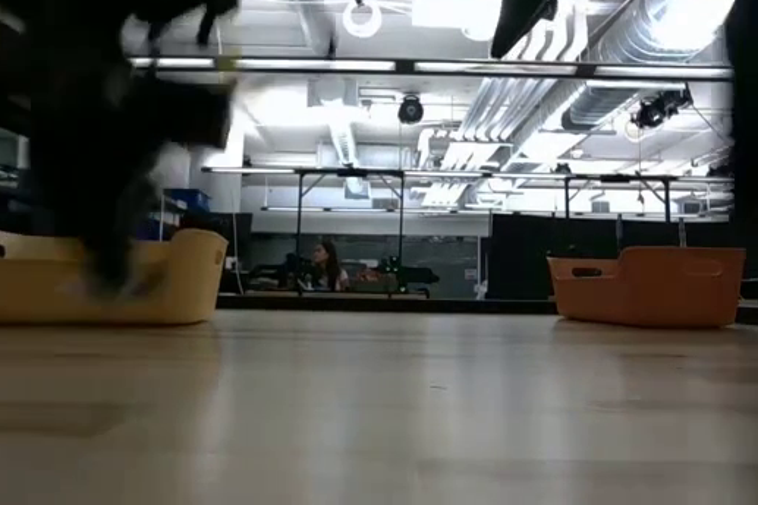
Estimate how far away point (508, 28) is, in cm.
50.3
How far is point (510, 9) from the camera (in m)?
0.499
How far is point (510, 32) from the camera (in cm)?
50.4
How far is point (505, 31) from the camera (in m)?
0.506
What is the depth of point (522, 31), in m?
0.512
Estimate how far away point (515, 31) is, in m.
0.501
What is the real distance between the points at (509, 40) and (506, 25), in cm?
1.5
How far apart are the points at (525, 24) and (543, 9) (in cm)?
2.8
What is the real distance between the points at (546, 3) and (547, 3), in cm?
0.1
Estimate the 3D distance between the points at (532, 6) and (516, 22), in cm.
2.1
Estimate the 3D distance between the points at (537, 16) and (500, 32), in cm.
4.3
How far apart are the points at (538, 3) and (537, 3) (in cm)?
0.2
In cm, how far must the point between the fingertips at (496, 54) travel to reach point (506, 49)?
1.2
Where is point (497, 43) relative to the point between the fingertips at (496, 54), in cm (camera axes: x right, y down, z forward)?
0.0, -0.9, -0.8
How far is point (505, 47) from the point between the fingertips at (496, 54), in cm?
1.3
